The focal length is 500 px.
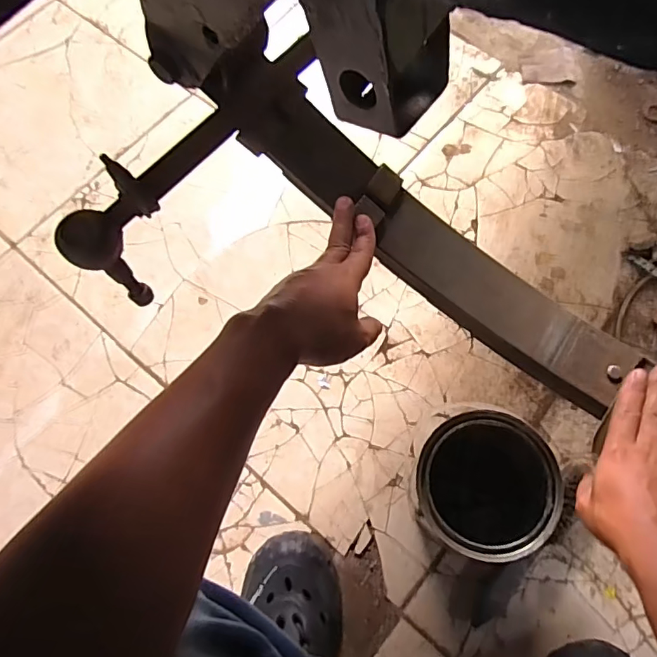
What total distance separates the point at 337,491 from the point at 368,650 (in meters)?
0.19

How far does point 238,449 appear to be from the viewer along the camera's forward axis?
0.28 meters

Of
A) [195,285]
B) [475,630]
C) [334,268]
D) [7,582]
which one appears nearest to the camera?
[7,582]

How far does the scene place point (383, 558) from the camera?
2.090 feet

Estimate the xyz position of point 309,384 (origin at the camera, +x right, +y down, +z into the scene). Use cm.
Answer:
(-2.4, 8.2, 72.9)

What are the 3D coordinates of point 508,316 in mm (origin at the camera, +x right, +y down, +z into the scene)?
(171, -11, 457)

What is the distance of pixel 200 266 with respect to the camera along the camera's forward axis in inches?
32.26

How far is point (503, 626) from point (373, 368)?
362 mm

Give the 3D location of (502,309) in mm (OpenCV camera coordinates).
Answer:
(165, -17, 457)

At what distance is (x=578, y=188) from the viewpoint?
0.78 m

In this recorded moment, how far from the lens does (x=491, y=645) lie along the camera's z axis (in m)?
0.58

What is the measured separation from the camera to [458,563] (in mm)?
618

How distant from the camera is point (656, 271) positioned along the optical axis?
715mm

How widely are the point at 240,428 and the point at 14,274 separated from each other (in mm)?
705

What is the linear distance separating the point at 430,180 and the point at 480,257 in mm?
410

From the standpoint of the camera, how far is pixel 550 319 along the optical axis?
0.46 m

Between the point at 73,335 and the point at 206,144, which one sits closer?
the point at 206,144

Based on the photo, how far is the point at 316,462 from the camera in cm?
69.4

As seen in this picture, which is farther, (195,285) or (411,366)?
(195,285)

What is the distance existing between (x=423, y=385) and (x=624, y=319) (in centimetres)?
31.5

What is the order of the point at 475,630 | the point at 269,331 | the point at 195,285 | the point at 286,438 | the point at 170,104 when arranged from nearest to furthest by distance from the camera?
the point at 269,331 → the point at 475,630 → the point at 286,438 → the point at 195,285 → the point at 170,104

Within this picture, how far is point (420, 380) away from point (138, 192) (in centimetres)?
46.7

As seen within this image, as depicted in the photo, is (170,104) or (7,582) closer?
(7,582)
